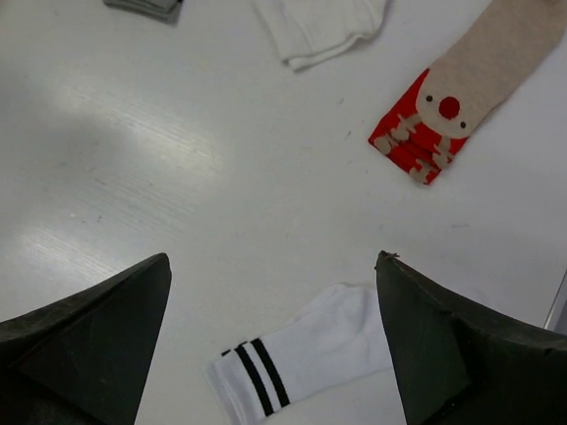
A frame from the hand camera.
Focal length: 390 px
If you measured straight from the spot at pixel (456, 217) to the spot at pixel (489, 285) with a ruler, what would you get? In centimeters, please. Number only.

7.8

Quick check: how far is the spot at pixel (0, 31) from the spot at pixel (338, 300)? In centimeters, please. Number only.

45.0

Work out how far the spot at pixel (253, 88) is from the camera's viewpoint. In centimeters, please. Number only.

40.7

